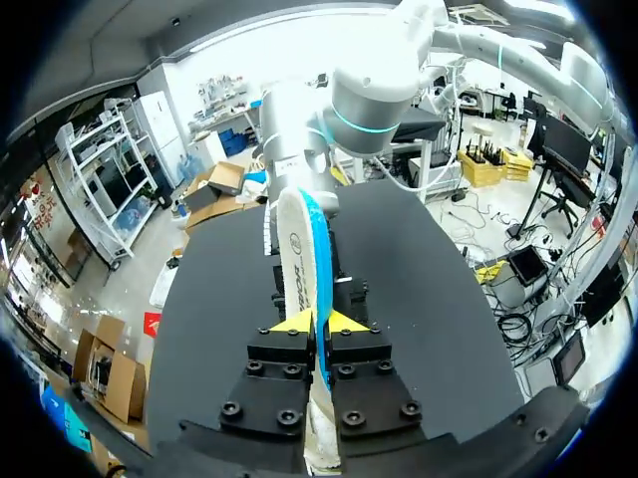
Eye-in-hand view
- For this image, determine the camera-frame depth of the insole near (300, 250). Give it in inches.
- 4.6 in
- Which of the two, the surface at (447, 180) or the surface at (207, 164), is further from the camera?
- The surface at (207, 164)
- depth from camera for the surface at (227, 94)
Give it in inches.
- 134.8 in
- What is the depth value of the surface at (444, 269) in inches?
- 13.7 in
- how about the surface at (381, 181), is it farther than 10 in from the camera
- Yes
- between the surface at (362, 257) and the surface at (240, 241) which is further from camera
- The surface at (240, 241)
